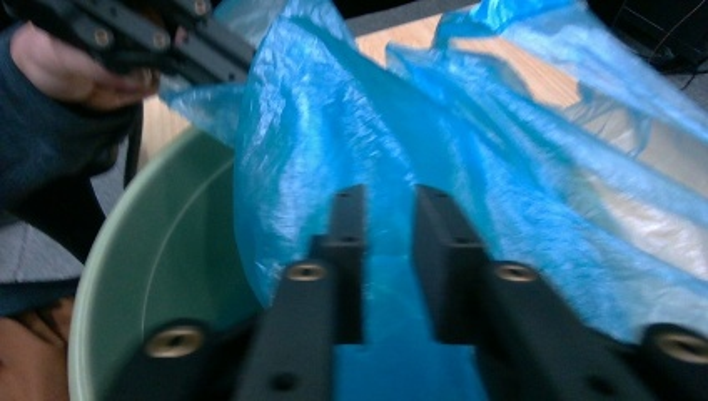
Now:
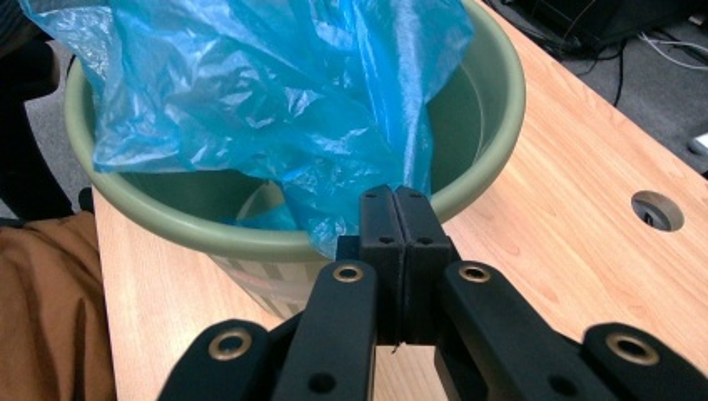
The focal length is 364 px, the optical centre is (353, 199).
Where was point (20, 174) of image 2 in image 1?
[86, 233]
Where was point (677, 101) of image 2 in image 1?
out of view
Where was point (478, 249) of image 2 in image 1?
hidden
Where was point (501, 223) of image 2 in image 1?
hidden
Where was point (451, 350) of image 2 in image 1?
on the gripper
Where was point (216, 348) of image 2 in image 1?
on the gripper
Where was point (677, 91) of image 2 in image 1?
out of view
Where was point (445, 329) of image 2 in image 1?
on the gripper
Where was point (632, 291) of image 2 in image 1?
out of view
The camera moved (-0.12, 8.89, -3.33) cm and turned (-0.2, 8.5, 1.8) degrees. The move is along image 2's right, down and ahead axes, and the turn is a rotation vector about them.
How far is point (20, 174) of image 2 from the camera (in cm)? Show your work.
Match in image 1: (86, 233)
Lens distortion: small
Corrected for the turn = (86, 233) rotated by (0.2, -8.5, -1.8) degrees = (-6, 247)
Parallax in y = 247 - 174 = 73 px
Pixels from centre = 247 - 199 = 48 px
Depth = (focal length * move down - pixels from centre * move ahead) / parallax = (364 * 8.89 - 48 * (-3.33)) / 73 = (3235.96 - (-159.84)) / 73 = 3395.8 / 73 = 46.5 cm
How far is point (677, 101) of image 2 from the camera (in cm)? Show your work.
Match in image 1: out of view, so can't triangulate
Depth ≈ 140.8 cm
